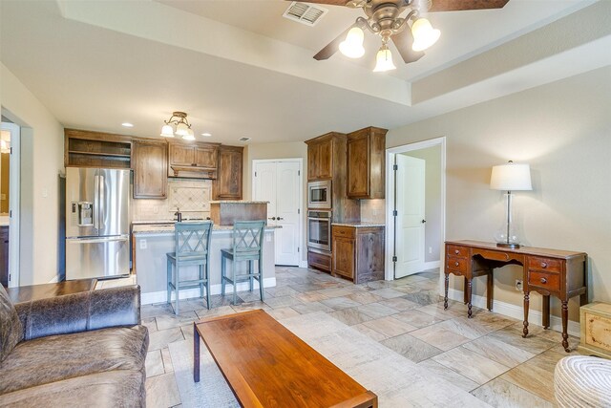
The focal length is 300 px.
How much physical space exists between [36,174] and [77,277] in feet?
5.89

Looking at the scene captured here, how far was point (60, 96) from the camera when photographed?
11.1 ft

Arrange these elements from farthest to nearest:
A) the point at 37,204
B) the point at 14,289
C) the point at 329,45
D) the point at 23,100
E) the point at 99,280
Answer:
the point at 99,280
the point at 37,204
the point at 23,100
the point at 14,289
the point at 329,45

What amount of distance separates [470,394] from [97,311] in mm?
2377

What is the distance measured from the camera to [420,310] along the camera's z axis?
11.2ft

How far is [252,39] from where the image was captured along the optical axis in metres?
2.61

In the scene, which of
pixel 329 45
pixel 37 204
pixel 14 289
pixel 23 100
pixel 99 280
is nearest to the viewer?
pixel 329 45

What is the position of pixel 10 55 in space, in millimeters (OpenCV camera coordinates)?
(-2421, -1213, 2436)

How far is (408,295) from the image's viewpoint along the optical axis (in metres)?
3.98

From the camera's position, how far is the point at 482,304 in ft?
11.6

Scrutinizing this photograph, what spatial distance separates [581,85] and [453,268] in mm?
2126

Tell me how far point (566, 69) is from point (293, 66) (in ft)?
8.15

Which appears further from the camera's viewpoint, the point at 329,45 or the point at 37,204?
the point at 37,204

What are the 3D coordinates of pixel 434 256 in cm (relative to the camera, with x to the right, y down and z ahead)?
(251, 102, 576)

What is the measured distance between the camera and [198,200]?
6246 mm

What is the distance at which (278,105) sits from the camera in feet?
12.2

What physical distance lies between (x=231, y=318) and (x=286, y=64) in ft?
7.39

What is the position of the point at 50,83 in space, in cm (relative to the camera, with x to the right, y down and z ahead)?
(-259, -122, 302)

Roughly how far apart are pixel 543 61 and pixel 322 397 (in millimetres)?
3153

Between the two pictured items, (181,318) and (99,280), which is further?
(99,280)

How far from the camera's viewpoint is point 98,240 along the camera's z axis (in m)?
4.65

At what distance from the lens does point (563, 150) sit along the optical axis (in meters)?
2.87
